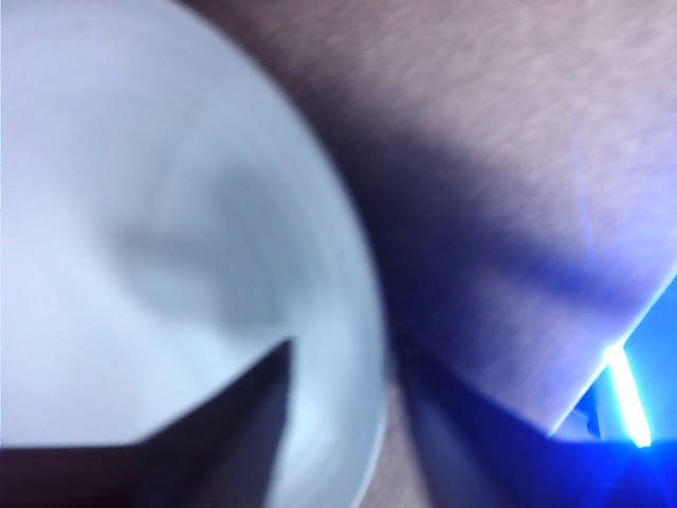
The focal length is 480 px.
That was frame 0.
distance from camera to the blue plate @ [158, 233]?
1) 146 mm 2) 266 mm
1)
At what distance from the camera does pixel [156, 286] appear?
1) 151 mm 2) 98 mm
1)
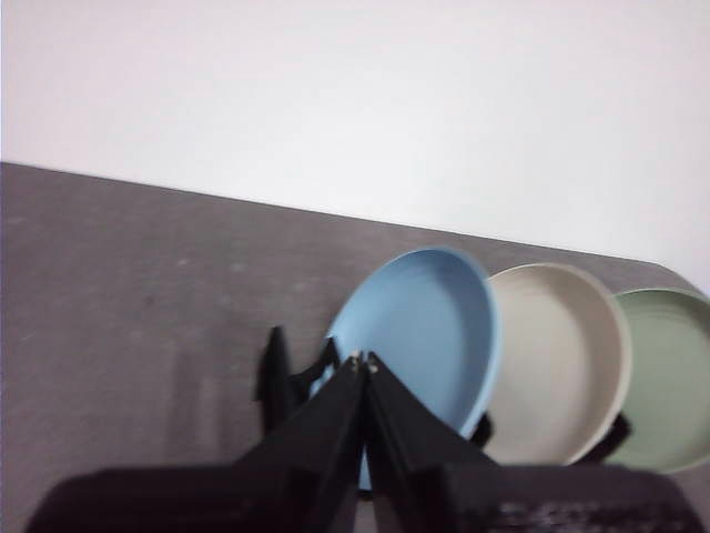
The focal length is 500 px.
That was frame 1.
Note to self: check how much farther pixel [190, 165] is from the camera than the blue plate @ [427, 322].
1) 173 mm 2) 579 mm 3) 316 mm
3)
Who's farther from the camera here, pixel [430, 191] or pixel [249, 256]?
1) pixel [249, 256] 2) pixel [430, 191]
2)
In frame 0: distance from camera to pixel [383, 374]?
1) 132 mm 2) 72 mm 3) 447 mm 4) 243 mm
1)
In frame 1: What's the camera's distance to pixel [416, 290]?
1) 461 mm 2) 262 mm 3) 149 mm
1)
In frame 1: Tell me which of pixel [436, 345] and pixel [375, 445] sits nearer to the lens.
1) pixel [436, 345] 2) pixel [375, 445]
2)
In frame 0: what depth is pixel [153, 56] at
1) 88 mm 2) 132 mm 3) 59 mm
2)
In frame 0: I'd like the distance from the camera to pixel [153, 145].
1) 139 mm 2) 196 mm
1)
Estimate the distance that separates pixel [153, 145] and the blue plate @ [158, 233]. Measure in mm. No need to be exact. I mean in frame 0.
26 mm
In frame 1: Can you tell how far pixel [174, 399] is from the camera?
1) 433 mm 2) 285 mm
1)
